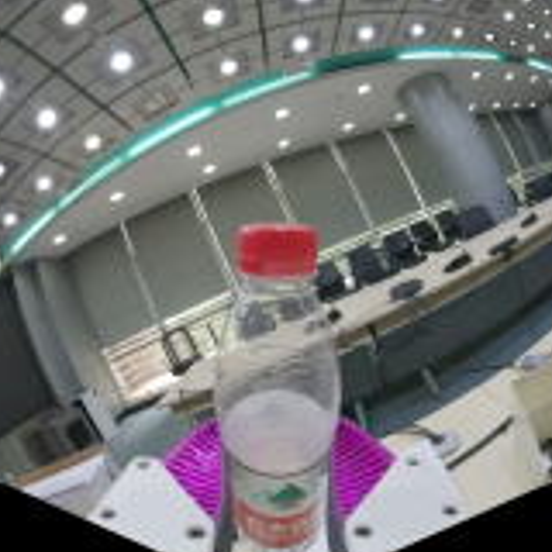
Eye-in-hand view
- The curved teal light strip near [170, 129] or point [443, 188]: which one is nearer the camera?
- Between point [443, 188] and the curved teal light strip near [170, 129], the nearer to the camera turns out to be the curved teal light strip near [170, 129].
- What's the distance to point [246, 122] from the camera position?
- The distance from the camera to point [246, 122] is 3.47 m.
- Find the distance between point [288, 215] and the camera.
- Point [288, 215] is at a depth of 5.25 m.
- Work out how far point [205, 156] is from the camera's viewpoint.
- The estimated depth of point [205, 156] from the camera is 3.95 m.
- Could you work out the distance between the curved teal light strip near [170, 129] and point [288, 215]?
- Going straight from the curved teal light strip near [170, 129] to point [288, 215] covers 2.71 m.
